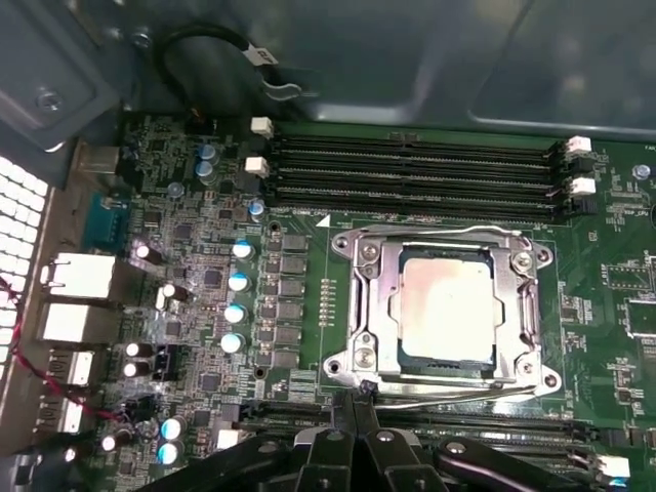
viewer distance to pixel <173, 29>:
15.0cm
pixel <115, 216> depth value:
18.8cm
spatial distance pixel <173, 29> to pixel <253, 133>:
6.3cm
depth gap pixel <253, 133> vs pixel <493, 364>:
3.1cm
depth of pixel <569, 287>:
18.7cm
distance from camera to pixel <165, 66>:
16.4cm
